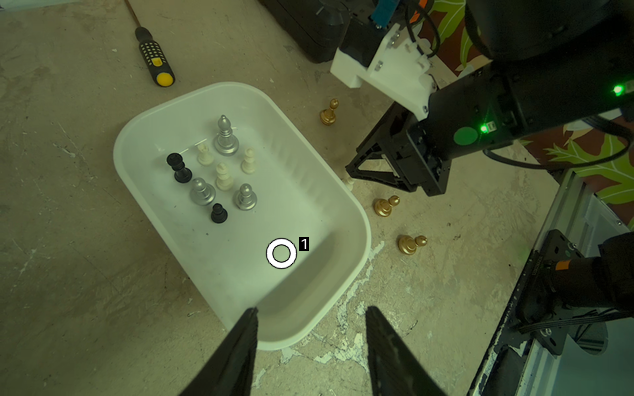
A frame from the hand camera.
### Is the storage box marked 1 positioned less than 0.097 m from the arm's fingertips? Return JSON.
{"result": false}

